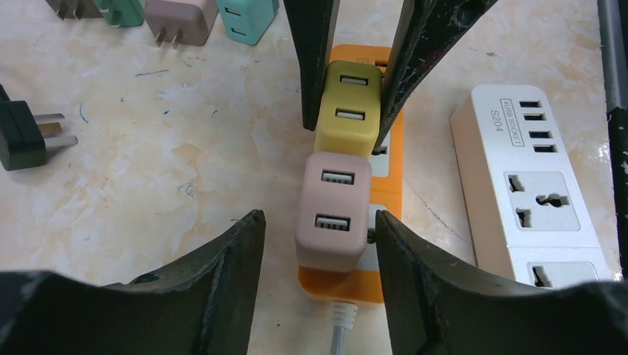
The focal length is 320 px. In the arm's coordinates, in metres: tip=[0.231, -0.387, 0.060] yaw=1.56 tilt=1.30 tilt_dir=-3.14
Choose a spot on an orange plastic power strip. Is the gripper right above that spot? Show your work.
Orange plastic power strip: pixel (395, 185)
Where the gripper would land: (319, 218)
Gap right in the picture ≈ 0.039 m
Gap up in the picture ≈ 0.022 m
Picture right, in the arm's axes = (cos(yaw), sin(yaw)) = (cos(1.56), sin(1.56)) = (0.011, 1.000)
Picture up, in the arm's axes = (-sin(yaw), cos(yaw)) = (-1.000, 0.011)
Move = gap right × picture right + gap up × picture up = 0.039 × (0.011, 1.000) + 0.022 × (-1.000, 0.011) = (-0.022, 0.039) m
Goal = tip + move = (0.231, -0.387) + (-0.022, 0.039) = (0.209, -0.348) m
Length of the move = √((-0.022)² + 0.039²) = 0.045 m
Lined up (within 0.02 m)? 0.045 ≥ 0.02, so no
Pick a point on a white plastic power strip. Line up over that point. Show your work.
White plastic power strip: pixel (530, 185)
Where the gripper would land: (319, 218)
Gap right in the picture ≈ 0.114 m
Gap up in the picture ≈ 0.024 m
Picture right, in the arm's axes = (cos(yaw), sin(yaw)) = (cos(1.56), sin(1.56)) = (0.011, 1.000)
Picture up, in the arm's axes = (-sin(yaw), cos(yaw)) = (-1.000, 0.011)
Move = gap right × picture right + gap up × picture up = 0.114 × (0.011, 1.000) + 0.024 × (-1.000, 0.011) = (-0.023, 0.114) m
Goal = tip + move = (0.231, -0.387) + (-0.023, 0.114) = (0.208, -0.273) m
Length of the move = √((-0.023)² + 0.114²) = 0.116 m
Lined up before the move (within 0.02 m)? 0.116 ≥ 0.02, so no
